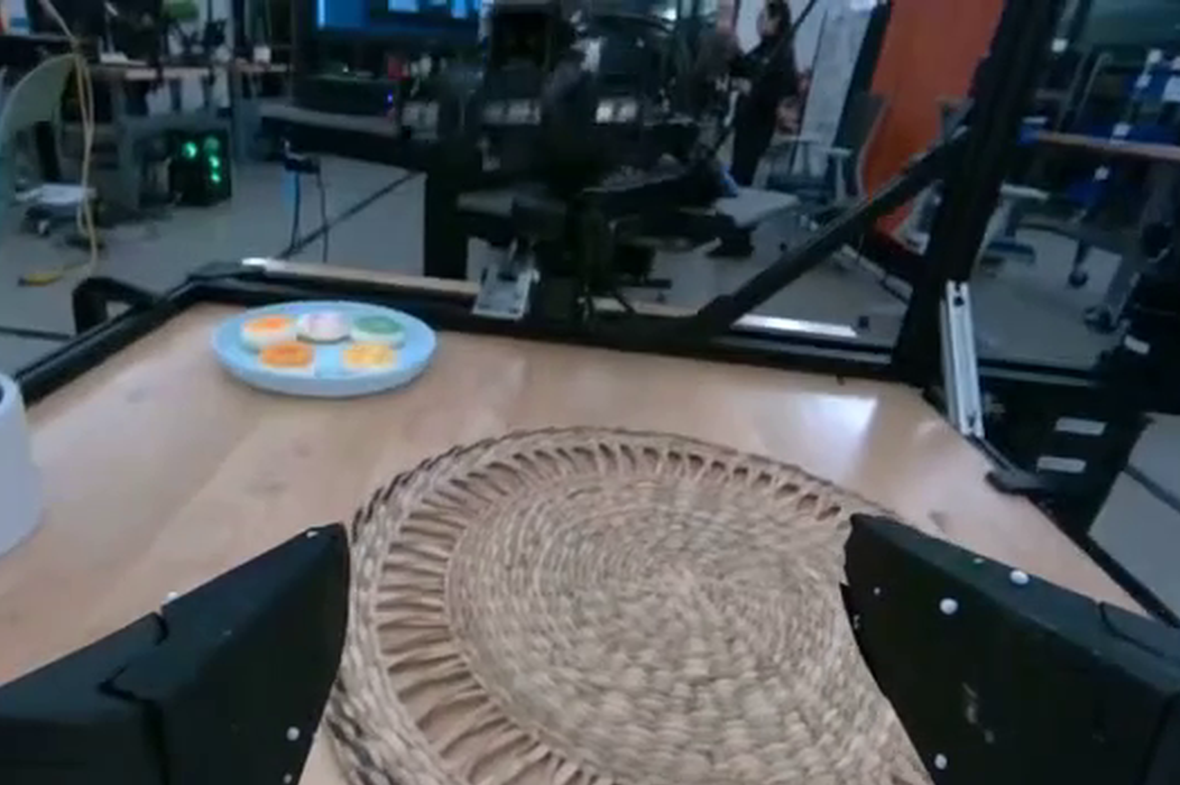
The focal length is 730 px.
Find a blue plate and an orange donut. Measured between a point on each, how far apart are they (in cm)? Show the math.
Blue plate: at (326, 382), depth ≈ 55.6 cm
Orange donut: at (290, 355), depth ≈ 58.3 cm
Offset across the image ≈ 4.3 cm
Depth offset = 58.3 − 55.6 = 2.7 cm
Total distance = √(offset across the image² + depth offset²) = √(4.3² + 2.7²) = 5.1 cm
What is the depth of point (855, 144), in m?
4.163
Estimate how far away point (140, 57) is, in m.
3.375
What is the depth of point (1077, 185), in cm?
425.9
